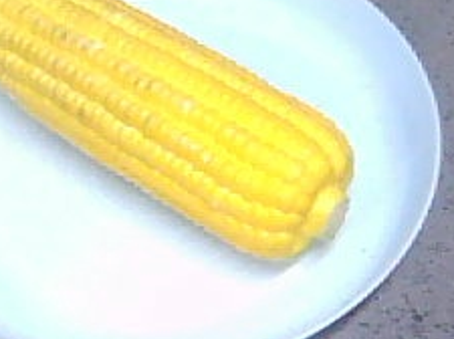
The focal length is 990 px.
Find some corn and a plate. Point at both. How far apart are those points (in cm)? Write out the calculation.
Corn: at (249, 162), depth ≈ 27.9 cm
Plate: at (57, 263), depth ≈ 31.7 cm
Offset in the image plane ≈ 6.4 cm
Depth offset = 31.7 - 27.9 = 3.8 cm
Distance = sqrt(offset in the image plane^2 + depth offset^2) = sqrt(6.4^2 + 3.8^2) = 7.4 cm
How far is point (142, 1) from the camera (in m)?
0.37
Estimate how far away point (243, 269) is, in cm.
31.2
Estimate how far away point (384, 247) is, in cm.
30.4
